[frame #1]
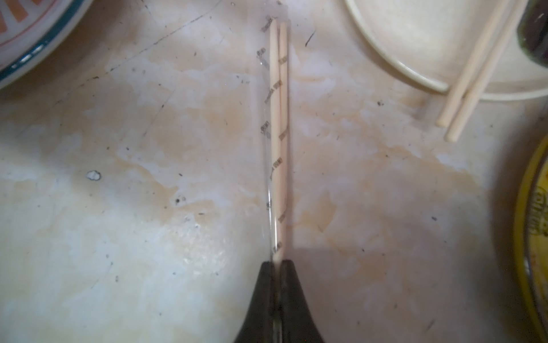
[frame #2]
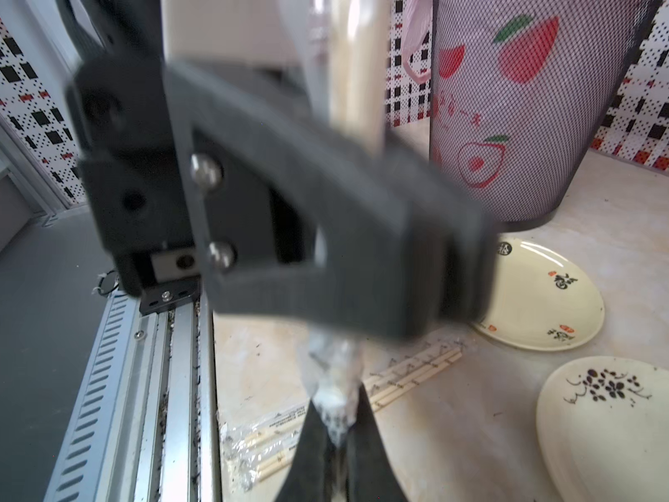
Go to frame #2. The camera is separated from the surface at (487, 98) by 30.5 centimeters.
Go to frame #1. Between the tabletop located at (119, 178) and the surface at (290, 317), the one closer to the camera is the surface at (290, 317).
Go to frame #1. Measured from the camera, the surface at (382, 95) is 11.1 centimeters away.
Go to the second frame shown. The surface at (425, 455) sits 21.8 centimeters from the camera.
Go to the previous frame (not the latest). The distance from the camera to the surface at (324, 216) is 10.6 centimeters.
